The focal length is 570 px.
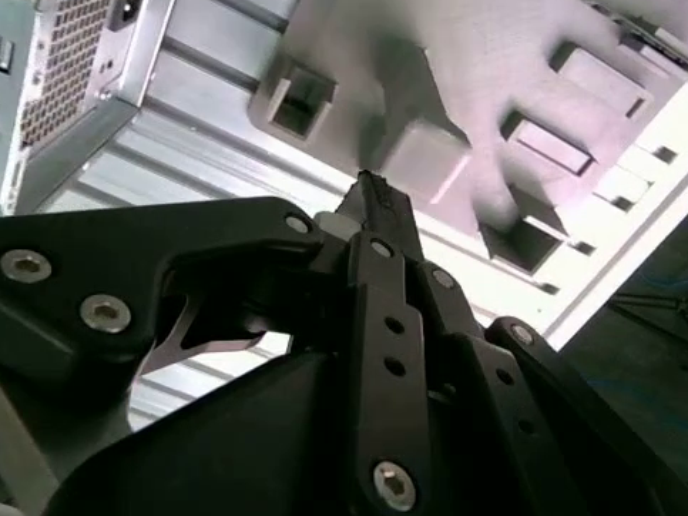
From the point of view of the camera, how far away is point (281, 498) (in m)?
0.067

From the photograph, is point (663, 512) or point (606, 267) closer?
point (663, 512)

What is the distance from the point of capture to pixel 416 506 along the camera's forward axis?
66 millimetres

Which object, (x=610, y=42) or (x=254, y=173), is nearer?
(x=610, y=42)

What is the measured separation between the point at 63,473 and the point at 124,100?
1.020ft

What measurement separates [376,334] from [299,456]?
0.026 metres

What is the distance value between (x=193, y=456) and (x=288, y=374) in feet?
0.074

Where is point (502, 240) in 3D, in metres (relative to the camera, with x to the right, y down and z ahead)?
(0.104, -0.012, 0.374)

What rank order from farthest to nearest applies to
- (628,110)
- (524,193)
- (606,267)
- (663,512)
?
(606,267) > (524,193) > (628,110) > (663,512)

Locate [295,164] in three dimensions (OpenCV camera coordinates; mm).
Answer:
(-32, -61, 367)

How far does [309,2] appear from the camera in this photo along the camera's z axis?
0.307m

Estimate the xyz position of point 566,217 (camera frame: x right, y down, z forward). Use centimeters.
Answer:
(14.8, -2.7, 37.7)

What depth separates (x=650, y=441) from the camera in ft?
5.591

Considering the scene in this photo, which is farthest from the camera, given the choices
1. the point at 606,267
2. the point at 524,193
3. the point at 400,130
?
the point at 606,267

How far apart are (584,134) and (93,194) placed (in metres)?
0.324

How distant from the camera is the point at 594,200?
0.376m

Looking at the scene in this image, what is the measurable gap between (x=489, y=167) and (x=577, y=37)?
0.089 meters

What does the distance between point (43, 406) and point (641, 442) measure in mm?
101

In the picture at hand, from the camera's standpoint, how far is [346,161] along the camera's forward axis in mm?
359

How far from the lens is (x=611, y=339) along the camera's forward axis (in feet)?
4.845

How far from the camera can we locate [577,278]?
0.412 m

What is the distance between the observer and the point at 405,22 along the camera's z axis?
0.311 metres

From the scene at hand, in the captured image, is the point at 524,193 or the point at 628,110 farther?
the point at 524,193
